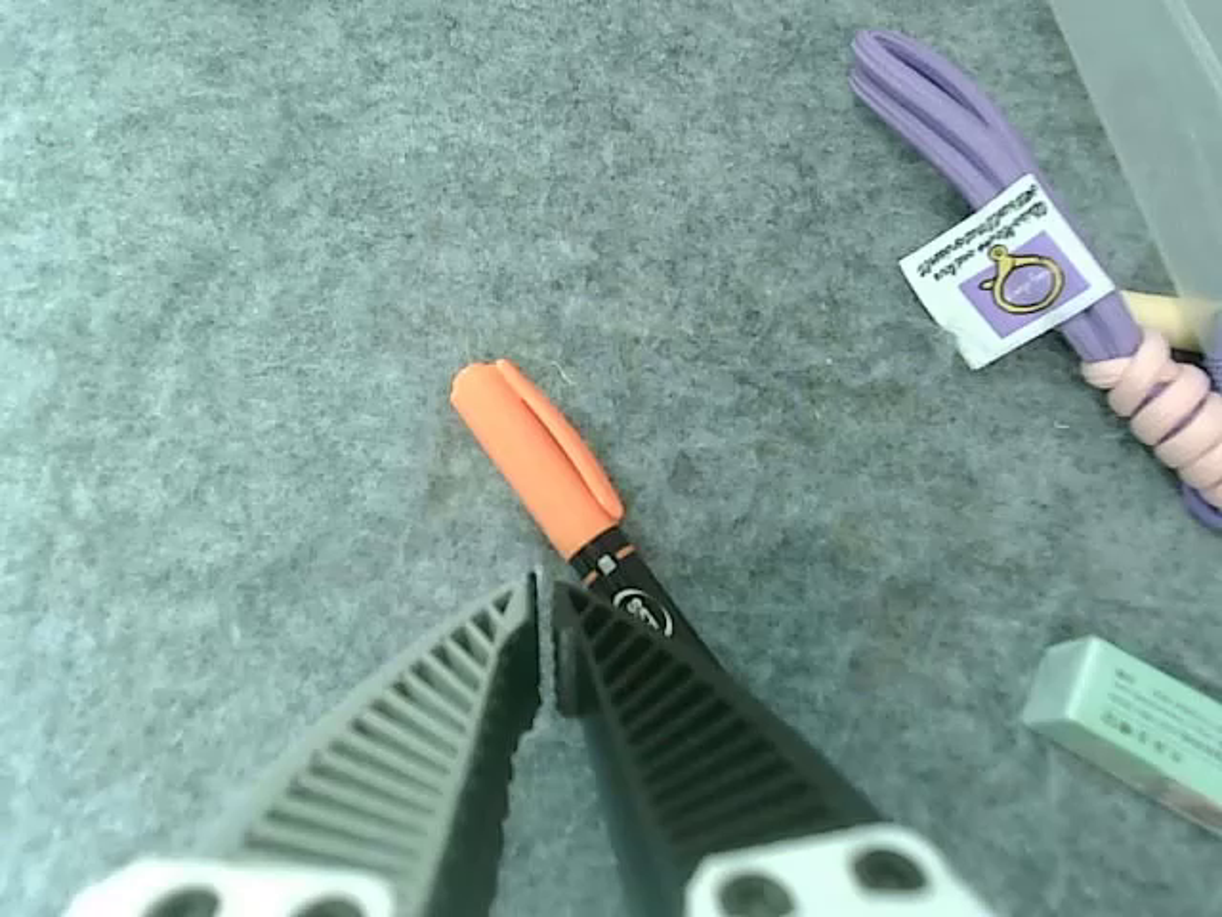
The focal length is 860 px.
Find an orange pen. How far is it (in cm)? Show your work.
Pixel: (554, 472)
Endpoints: (546, 533), (611, 486)
Size in pixels = √((611 − 546)² + (533 − 486)²) = 80 px
Real size ≈ 1.4 cm
Depth = focal length × real size / size in pixels = 860 × 1.4 / 80 = 15.1 cm
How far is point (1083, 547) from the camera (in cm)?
16.8
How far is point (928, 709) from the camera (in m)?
0.155
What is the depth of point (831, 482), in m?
0.169
